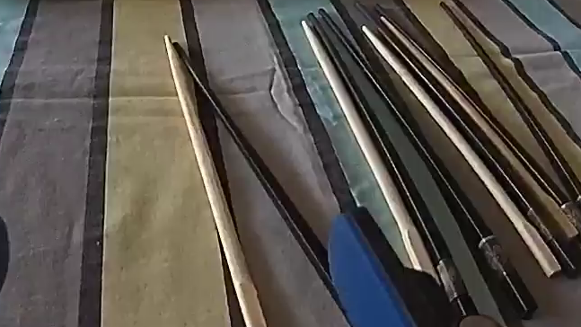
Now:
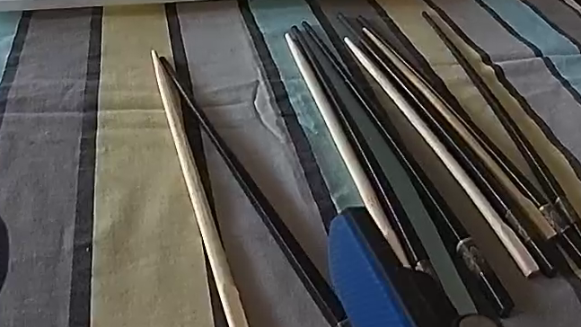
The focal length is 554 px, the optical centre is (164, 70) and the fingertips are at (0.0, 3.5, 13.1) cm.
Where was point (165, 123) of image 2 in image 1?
[179, 111]
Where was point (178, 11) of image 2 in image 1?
out of view
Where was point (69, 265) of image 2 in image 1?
[78, 260]
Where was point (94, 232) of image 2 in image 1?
[105, 225]
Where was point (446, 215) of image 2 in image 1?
[468, 211]
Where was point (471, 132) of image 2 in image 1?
[492, 126]
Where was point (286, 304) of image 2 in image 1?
[305, 303]
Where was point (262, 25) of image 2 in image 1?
[278, 12]
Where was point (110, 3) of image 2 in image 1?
out of view
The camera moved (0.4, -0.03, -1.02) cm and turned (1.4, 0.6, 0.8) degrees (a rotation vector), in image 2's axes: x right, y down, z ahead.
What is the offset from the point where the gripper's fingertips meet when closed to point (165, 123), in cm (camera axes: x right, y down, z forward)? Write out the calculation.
Match in image 1: (179, 111)
Lens distortion: small
With the camera's turn undone = (179, 111) rotated by (-1.4, -0.6, -0.8) degrees = (174, 124)
Shift in x = 174 - 165 = 9 px, too small to triangulate
Depth ≈ 28.2 cm
Right of the camera = (x - centre x) * depth / focal length = (165 - 164) * 28.2 / 554 = 0.1 cm
Down from the camera = (y - centre y) * depth / focal length = (123 - 70) * 28.2 / 554 = 2.7 cm
Offset = (right, down, depth) - fingertips = (0.1, 2.7, 28.2) - (0.0, 3.5, 13.1) = (0.1, -0.8, 15.1) cm
Between the fingers? no
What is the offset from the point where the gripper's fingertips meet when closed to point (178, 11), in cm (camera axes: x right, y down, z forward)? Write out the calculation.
Match in image 1: out of view, so can't triangulate
Depth ≈ 38.9 cm
Right of the camera = (x - centre x) * depth / focal length = (178 - 164) * 38.9 / 554 = 1.0 cm
Down from the camera = (y - centre y) * depth / focal length = (11 - 70) * 38.9 / 554 = -4.1 cm
Offset = (right, down, depth) - fingertips = (1.0, -4.1, 38.9) - (0.0, 3.5, 13.1) = (1.0, -7.6, 25.8) cm
Between the fingers? no
